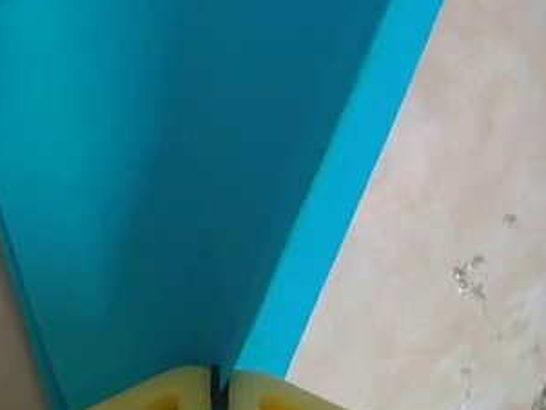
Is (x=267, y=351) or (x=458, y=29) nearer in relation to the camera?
(x=267, y=351)

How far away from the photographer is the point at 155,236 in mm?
93

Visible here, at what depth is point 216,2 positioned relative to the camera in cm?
9.6

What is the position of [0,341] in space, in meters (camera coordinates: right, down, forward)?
(-0.032, 0.016, 0.082)

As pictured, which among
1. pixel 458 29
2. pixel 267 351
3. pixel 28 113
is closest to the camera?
pixel 28 113

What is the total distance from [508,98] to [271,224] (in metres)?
0.065

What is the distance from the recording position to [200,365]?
0.314ft

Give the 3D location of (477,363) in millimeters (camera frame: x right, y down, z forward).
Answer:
(38, 29, 138)

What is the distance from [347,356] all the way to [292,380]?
0.011 metres

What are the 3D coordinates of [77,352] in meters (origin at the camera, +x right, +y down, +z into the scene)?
(-0.024, 0.018, 0.088)

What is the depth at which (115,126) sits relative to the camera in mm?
90

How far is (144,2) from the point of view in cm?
9.2

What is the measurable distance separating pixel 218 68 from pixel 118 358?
4.0 cm

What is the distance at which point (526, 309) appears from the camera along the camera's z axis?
14.7 cm

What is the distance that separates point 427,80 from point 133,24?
0.057m

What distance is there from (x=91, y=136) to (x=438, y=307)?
0.071m

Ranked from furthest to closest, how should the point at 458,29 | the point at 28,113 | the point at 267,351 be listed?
the point at 458,29
the point at 267,351
the point at 28,113

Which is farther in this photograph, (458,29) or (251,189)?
(458,29)

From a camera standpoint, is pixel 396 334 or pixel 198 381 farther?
pixel 396 334

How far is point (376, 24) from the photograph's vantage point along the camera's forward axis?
0.103 m

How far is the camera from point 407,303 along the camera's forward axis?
0.125 metres

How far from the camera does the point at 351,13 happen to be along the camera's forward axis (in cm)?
10.2

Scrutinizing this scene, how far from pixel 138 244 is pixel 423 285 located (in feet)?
0.185
